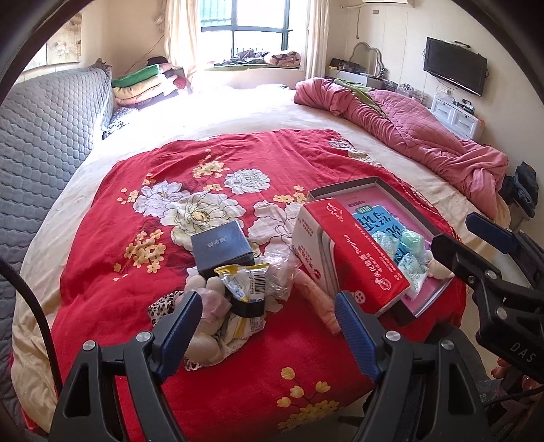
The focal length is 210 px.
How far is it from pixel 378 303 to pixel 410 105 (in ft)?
3.939

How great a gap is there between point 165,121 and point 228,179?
741mm

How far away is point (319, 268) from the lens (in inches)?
10.92

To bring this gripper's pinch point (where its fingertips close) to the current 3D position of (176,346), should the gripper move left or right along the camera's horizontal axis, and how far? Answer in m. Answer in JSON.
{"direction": "left", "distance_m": 0.041}

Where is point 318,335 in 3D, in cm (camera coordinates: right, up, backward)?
(6.3, -12.8, -24.9)

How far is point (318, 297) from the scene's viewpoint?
249 millimetres

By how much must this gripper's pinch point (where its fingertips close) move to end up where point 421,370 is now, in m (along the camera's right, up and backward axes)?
(0.063, -0.020, 0.075)

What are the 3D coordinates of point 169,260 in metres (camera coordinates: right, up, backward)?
(-0.169, -0.038, -0.323)

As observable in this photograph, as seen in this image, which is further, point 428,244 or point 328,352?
point 428,244

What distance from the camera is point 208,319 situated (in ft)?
0.711

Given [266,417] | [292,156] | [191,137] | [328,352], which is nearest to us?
[266,417]

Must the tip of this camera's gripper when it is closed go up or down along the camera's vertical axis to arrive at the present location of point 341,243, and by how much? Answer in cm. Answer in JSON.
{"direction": "up", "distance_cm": 2.8}

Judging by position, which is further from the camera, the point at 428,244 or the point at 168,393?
the point at 428,244

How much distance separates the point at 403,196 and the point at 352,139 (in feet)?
1.304

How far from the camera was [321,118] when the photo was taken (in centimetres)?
88.6

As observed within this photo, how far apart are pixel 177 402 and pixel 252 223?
1.031 ft

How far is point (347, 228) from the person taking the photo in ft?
0.864

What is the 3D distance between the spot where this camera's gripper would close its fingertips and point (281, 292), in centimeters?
13.7

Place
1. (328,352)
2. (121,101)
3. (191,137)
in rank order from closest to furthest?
(328,352), (191,137), (121,101)

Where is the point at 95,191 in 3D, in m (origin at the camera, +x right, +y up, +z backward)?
(-0.526, 0.139, -0.456)

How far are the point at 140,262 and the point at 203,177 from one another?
26.6 cm

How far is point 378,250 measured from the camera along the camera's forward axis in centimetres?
24.3

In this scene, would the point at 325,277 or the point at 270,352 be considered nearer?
the point at 270,352

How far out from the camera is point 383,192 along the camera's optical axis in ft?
1.528

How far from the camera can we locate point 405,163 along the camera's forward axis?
24.86 inches

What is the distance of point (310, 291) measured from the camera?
0.256 m

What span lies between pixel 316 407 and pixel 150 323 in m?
0.252
